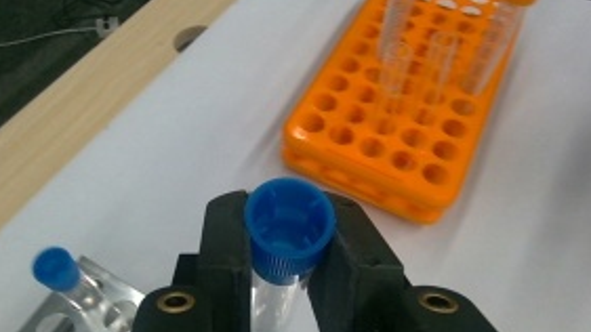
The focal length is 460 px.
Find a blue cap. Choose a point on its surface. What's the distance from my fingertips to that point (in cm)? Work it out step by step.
Where the fingertips would meet: at (276, 229), depth ≈ 11.4 cm
Blue cap: at (289, 211), depth ≈ 9.9 cm
Ahead = object depth - fingertip depth = 9.9 - 11.4 = -1.5 cm
Right of the fingertips ≈ 0.2 cm
Down from the fingertips ≈ -0.5 cm
Straight-line distance = √(ahead² + right² + down²) = √((-1.5)² + 0.2² + (-0.5)²) = 1.6 cm
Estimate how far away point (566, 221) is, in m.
0.34
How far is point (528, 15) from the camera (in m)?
0.45
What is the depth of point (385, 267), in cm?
7.7
